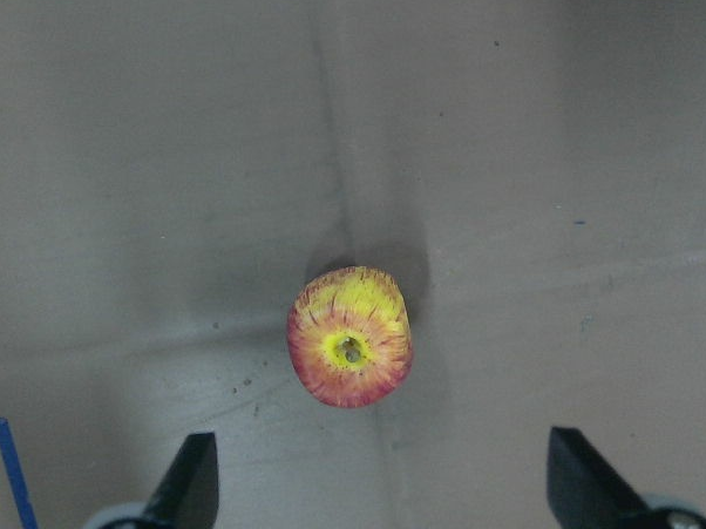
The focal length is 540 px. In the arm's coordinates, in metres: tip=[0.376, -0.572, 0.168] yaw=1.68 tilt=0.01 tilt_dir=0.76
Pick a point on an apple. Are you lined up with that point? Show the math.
Apple: at (348, 326)
Where the gripper would land: (364, 348)
Error right in the image: about -0.007 m
Error up in the image: about 0.011 m
Image right, in the arm's axes = (cos(yaw), sin(yaw)) = (cos(1.68), sin(1.68)) = (-0.109, 0.994)
Image up, in the arm's axes = (-sin(yaw), cos(yaw)) = (-0.994, -0.109)
Move = error right * image right + error up * image up = -0.007 * (-0.109, 0.994) + 0.011 * (-0.994, -0.109) = (-0.010, -0.008) m
Goal = tip + move = (0.376, -0.572) + (-0.010, -0.008) = (0.366, -0.580) m
Length of the move = sqrt((-0.010)^2 + (-0.008)^2) = 0.013 m
Lined up (within 0.02 m)? 0.013 < 0.02, so yes
